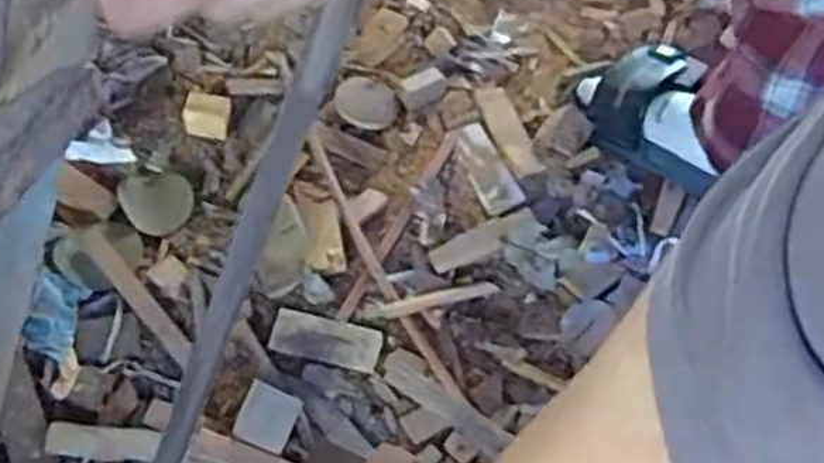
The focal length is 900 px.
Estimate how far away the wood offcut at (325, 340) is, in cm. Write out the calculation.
Edges: (271, 328), (380, 353)
Physical size ≈ 12.8 cm
Size in the image = sqrt((380 - 271)^2 + (353 - 328)^2) = 112 px
Depth = focal length * physical size / size in the image = 900 * 12.8 / 112 = 102.9 cm
